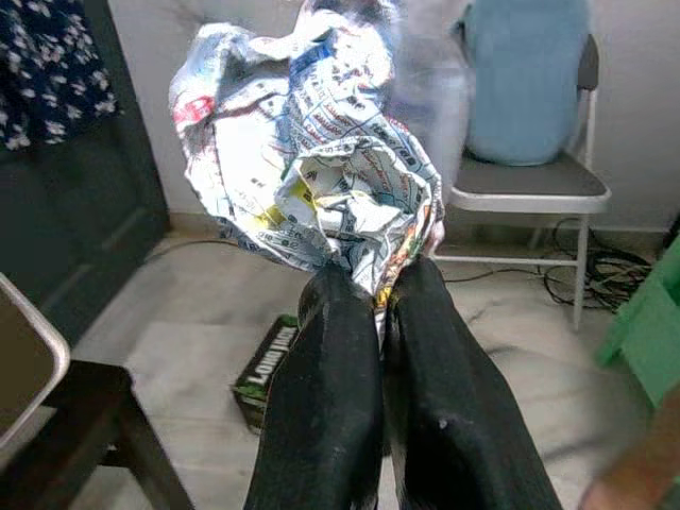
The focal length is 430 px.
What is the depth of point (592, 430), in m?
0.888
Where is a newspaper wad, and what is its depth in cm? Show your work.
Position in the image: (315, 180)
Opposite edges: (200, 198), (421, 146)
Size in pixels = sqrt((421 - 200)^2 + (198 - 146)^2) = 227 px
True size ≈ 5.1 cm
Distance = focal length * true size / size in pixels = 430 * 5.1 / 227 = 9.7 cm
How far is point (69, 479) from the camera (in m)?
0.455
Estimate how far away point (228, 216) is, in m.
0.097
